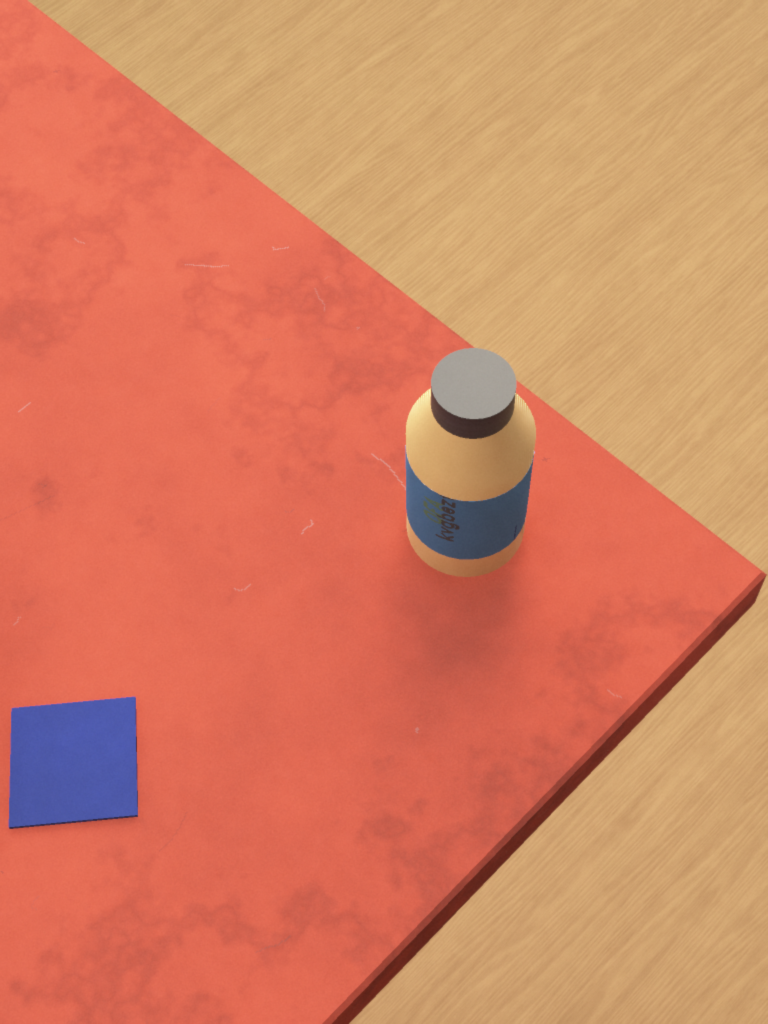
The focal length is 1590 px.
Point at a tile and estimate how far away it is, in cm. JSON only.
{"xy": [73, 762], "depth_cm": 59.6}
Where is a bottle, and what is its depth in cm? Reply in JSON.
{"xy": [469, 465], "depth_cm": 56.7}
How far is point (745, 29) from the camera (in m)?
1.87
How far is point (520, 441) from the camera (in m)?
0.57
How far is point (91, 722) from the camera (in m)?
0.60
